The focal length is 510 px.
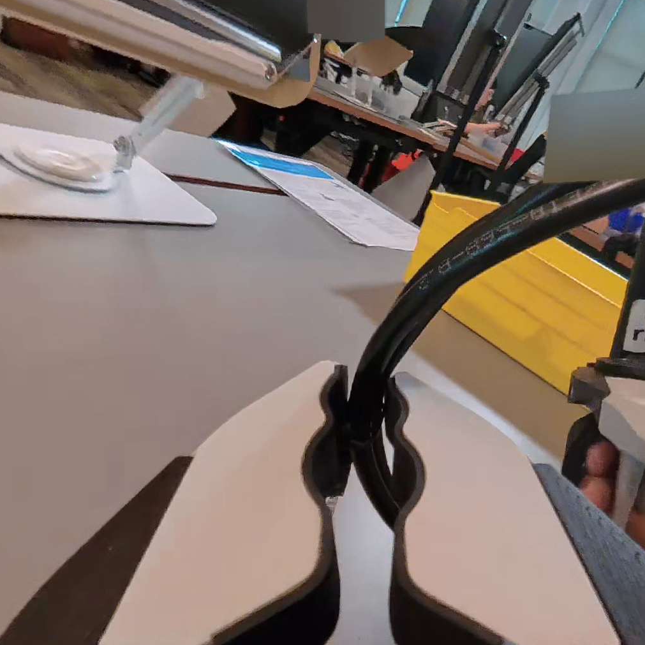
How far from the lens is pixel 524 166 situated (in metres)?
3.759

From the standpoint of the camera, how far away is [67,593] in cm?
6.9

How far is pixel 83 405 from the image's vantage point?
9.99 inches

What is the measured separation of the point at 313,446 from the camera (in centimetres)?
9.6

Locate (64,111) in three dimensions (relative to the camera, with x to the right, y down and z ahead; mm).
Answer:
(-274, -218, 643)

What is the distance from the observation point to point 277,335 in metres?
0.386

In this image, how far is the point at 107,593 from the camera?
6.9 cm

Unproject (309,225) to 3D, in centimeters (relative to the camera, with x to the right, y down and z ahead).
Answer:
(-1.0, -10.8, 65.3)

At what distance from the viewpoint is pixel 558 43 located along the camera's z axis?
1548mm

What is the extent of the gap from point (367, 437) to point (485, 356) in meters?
0.415

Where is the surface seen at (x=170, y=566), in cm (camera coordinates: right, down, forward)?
(-2.2, 3.6, 7.2)

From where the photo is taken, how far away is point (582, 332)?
481 mm

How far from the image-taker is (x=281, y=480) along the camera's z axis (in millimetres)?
87
